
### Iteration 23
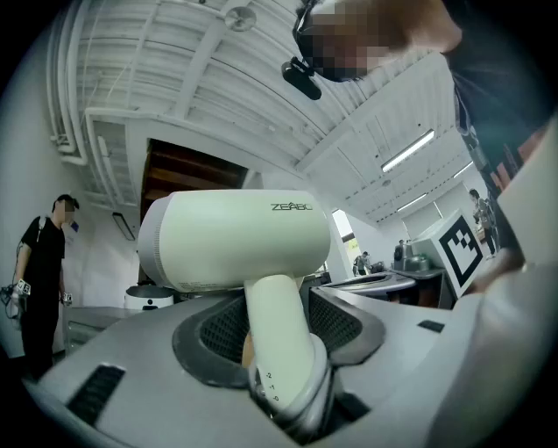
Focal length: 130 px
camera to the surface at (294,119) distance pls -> 1.32 m
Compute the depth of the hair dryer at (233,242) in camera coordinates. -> 0.07 m

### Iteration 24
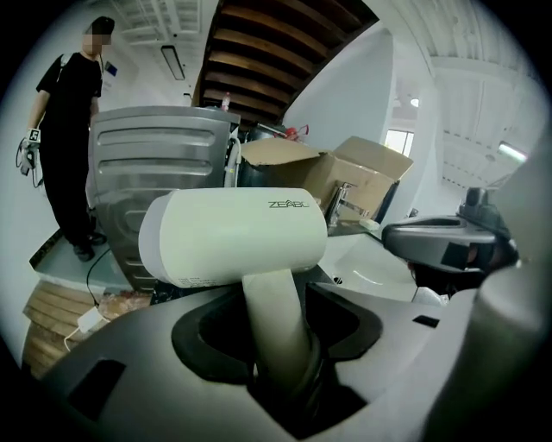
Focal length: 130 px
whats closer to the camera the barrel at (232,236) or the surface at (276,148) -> the barrel at (232,236)
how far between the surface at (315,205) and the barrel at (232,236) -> 0.07 m
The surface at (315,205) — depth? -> 0.11 m
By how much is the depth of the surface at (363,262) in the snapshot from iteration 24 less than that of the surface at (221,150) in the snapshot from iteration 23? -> 0.78 m
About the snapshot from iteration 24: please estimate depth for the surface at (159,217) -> 0.07 m
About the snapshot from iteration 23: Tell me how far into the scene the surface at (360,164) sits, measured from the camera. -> 2.09 m
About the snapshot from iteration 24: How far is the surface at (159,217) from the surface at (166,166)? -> 0.39 m
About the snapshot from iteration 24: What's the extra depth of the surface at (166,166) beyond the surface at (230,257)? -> 0.23 m
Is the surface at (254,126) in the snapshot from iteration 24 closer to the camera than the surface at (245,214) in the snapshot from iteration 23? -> no
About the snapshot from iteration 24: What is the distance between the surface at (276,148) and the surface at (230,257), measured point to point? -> 0.48 m
